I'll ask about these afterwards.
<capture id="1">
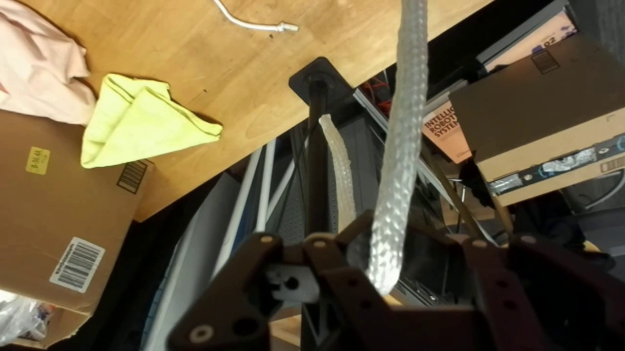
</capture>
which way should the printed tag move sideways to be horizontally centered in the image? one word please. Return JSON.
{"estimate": "right"}
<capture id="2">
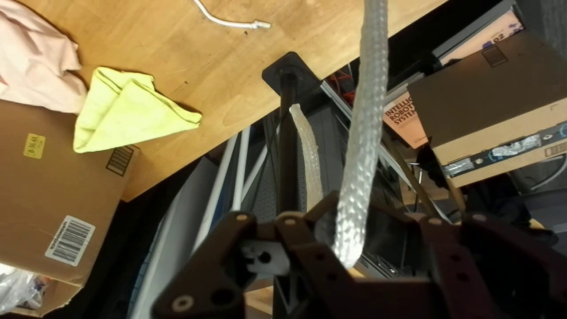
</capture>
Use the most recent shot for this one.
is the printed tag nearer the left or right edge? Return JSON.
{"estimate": "left"}
